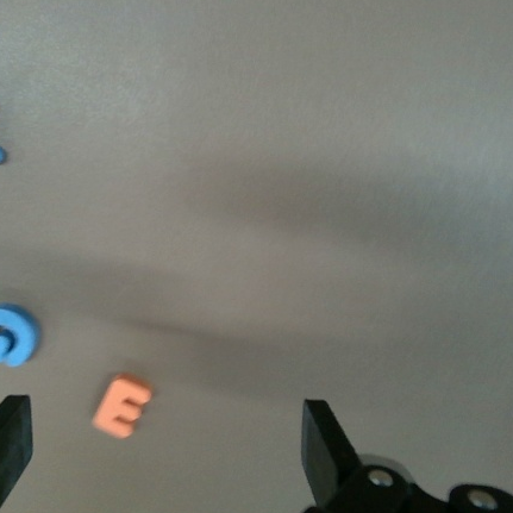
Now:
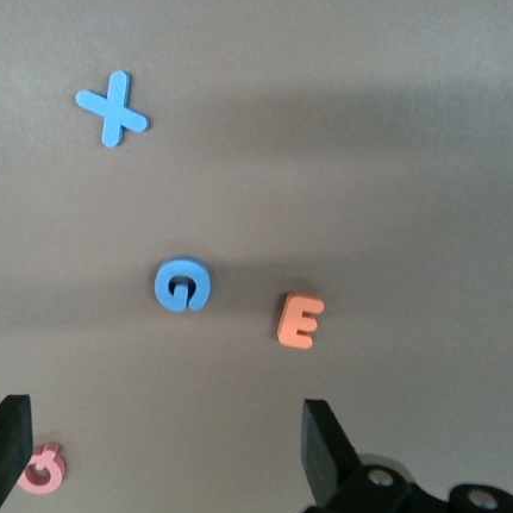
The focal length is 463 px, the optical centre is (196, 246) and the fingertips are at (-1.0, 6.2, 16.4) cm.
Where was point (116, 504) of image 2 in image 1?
out of view
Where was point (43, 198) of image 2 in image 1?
out of view
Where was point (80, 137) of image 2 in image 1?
out of view
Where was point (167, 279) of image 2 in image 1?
out of view
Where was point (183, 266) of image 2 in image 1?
[8, 316]
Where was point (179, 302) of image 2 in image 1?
out of view
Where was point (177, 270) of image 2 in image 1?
[1, 320]
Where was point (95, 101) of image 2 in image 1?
out of view
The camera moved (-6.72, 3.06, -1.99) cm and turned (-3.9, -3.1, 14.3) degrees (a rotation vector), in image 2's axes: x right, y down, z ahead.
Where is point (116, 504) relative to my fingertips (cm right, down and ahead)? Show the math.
Match in image 1: out of view, so can't triangulate
Depth ≈ 32.0 cm
Right of the camera ≈ -5.6 cm
Down from the camera ≈ 18.0 cm
From the fingertips = (right, down, depth) − fingertips = (-5.6, 18.0, 32.0) − (-1.0, 6.2, 16.4) = (-4.6, 11.8, 15.6) cm
If I closed now, would that point be between the fingertips? no
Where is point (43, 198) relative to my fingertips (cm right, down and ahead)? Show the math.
Match in image 1: out of view, so can't triangulate
Depth ≈ 25.6 cm
Right of the camera = (x − centre x) × depth / focal length = (43 − 196) × 25.6 / 463 = -8.5 cm
Down from the camera = (y − centre y) × depth / focal length = (198 − 246) × 25.6 / 463 = -2.7 cm
From the fingertips = (right, down, depth) − fingertips = (-8.5, -2.7, 25.6) − (-1.0, 6.2, 16.4) = (-7.5, -8.9, 9.2) cm
If I closed now, would that point be between the fingertips? no
